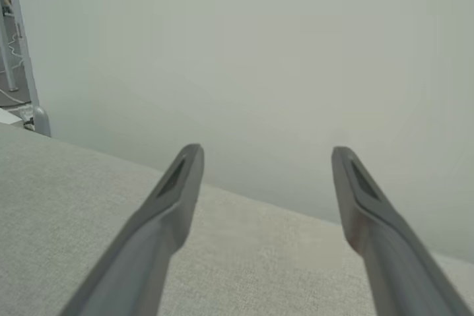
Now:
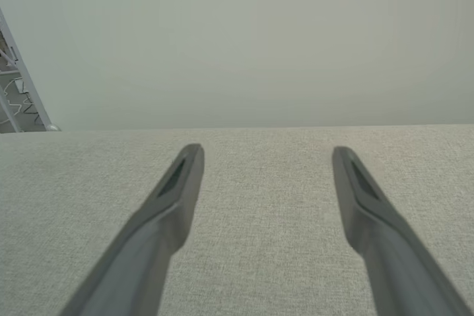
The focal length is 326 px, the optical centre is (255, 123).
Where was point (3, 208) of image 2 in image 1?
out of view
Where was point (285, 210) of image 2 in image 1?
out of view
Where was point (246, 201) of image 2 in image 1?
[184, 314]
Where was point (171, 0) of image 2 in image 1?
[184, 33]
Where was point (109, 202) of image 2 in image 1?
[49, 269]
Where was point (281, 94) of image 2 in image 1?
[269, 153]
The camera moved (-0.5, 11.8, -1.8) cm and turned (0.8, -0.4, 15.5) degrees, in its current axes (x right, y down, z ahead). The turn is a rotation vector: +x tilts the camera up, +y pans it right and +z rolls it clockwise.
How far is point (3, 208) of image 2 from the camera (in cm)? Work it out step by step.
Match in image 1: out of view, so can't triangulate
Estimated depth ≈ 34.9 cm
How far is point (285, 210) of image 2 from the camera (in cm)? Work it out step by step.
Match in image 1: out of view, so can't triangulate
Estimated depth ≈ 30.3 cm
